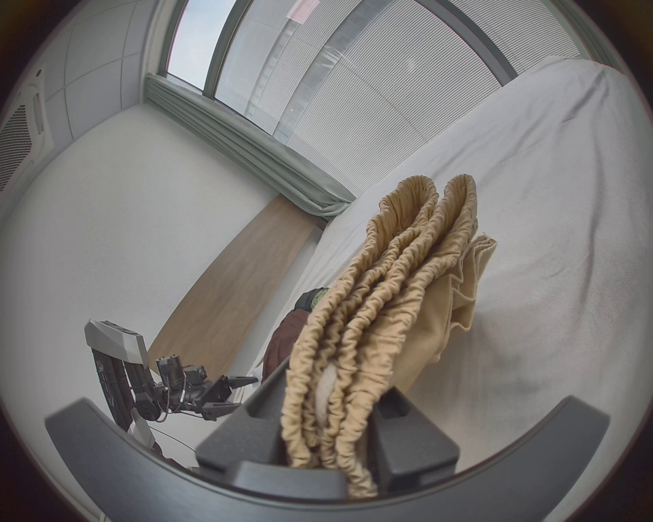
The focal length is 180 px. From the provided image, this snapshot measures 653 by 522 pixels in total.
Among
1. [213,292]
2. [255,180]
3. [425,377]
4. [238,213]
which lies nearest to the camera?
[425,377]

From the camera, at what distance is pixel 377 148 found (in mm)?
1014

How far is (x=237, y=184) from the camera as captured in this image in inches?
48.27

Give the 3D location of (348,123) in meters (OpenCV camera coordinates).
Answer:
(0.148, -0.898, 0.962)

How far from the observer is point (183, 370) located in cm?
26.1

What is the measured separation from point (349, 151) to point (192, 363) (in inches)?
61.54

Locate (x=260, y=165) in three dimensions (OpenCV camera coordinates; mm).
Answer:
(-493, -724, 1185)

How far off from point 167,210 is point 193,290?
1.915 feet

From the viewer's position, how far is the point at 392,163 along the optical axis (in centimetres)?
104.4

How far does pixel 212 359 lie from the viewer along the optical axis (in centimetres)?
71.3

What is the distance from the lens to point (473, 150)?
1.253 ft

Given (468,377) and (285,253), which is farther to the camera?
(285,253)

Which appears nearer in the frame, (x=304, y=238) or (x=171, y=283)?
(x=171, y=283)

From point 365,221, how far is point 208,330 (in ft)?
3.107

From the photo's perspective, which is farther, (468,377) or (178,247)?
(178,247)

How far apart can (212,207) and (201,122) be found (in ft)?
2.625

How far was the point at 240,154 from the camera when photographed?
3.822 ft

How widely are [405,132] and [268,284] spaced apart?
49.46 inches

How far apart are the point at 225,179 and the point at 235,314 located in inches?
40.14

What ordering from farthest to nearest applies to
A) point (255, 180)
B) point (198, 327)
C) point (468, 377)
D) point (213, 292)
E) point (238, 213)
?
point (255, 180) > point (238, 213) > point (213, 292) > point (198, 327) > point (468, 377)

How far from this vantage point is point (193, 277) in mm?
844

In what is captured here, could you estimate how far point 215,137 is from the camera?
110.4 cm

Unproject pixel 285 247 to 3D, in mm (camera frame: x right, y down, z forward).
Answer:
(-274, -95, 1194)
